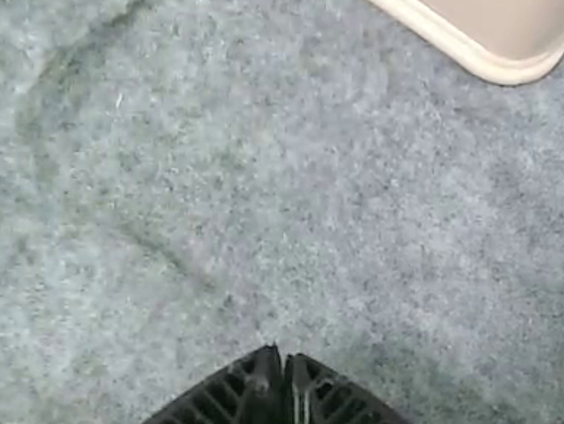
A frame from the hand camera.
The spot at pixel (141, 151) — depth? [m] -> The camera is 0.174 m from the spot at pixel (141, 151).
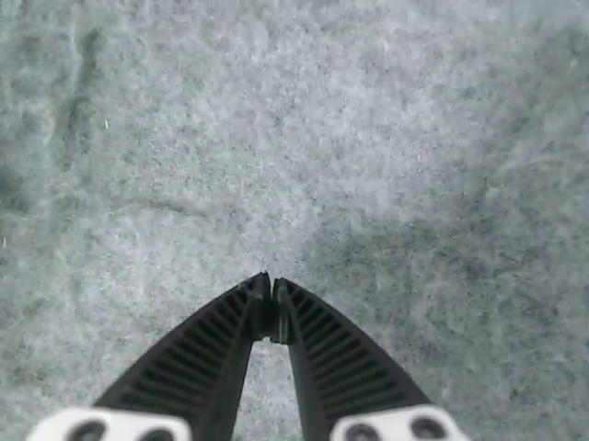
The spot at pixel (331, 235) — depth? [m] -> The camera is 0.151 m from the spot at pixel (331, 235).
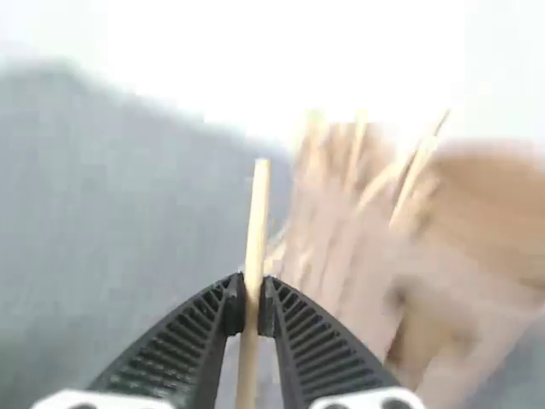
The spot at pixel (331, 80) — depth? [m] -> The camera is 0.494 m from the spot at pixel (331, 80).
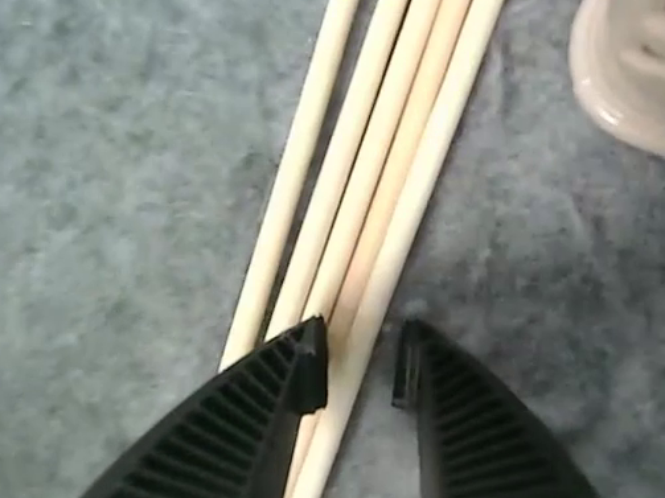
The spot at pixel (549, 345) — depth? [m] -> The camera is 0.115 m from the spot at pixel (549, 345).
